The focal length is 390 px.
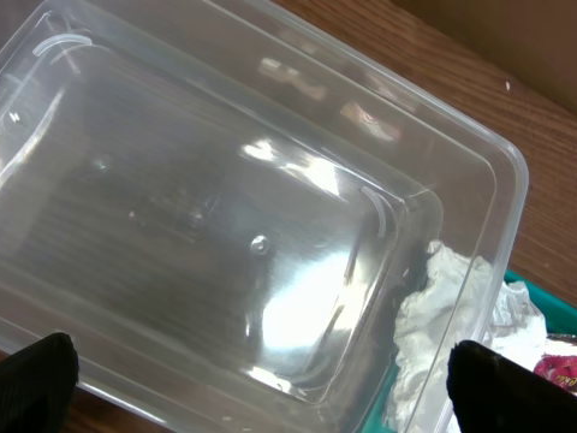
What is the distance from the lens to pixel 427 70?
323mm

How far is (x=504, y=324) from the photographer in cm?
25.6

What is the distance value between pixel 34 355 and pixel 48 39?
0.870 feet

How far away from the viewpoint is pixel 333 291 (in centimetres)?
27.7

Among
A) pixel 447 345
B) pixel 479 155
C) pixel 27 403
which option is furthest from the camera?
pixel 447 345

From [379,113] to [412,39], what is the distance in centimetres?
14.1

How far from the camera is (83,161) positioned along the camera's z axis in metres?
0.254

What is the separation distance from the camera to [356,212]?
0.946 feet

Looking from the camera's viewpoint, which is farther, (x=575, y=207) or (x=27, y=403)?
(x=575, y=207)

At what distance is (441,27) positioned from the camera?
32.9cm

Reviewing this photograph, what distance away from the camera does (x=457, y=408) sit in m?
0.095

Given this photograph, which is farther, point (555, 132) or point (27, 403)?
point (555, 132)

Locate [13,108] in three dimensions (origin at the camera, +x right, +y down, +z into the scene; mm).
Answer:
(-184, -72, 249)

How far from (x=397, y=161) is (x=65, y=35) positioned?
24.8cm

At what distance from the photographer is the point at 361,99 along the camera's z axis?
22.0 cm

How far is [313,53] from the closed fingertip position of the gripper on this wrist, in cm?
15.8

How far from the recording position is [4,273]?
0.768 ft

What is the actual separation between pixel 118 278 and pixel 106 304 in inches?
0.72

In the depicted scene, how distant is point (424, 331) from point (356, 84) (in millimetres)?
163

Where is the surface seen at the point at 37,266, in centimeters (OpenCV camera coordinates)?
(-16.0, 3.2, 23.9)

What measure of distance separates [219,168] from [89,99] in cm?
10.1

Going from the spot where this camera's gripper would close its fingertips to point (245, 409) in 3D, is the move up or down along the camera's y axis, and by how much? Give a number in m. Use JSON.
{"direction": "down", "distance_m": 0.093}

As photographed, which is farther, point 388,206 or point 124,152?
point 388,206

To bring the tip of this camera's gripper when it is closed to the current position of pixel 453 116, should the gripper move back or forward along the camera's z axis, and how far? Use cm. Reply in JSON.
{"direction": "forward", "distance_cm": 10.4}

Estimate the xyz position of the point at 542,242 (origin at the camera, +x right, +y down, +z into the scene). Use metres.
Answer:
(0.202, 0.021, 0.321)

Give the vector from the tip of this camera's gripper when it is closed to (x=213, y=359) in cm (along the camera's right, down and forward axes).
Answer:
(-4.3, 6.0, 15.9)

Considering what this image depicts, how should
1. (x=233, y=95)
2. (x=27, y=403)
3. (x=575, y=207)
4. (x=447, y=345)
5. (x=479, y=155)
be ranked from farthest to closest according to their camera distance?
(x=575, y=207), (x=233, y=95), (x=447, y=345), (x=479, y=155), (x=27, y=403)
